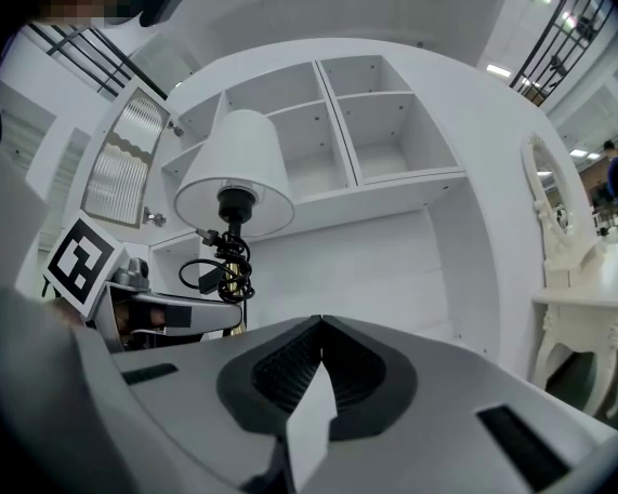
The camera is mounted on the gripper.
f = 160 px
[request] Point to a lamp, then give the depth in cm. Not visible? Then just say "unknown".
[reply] 234,185, 19.5 cm
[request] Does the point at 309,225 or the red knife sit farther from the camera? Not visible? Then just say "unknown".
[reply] unknown
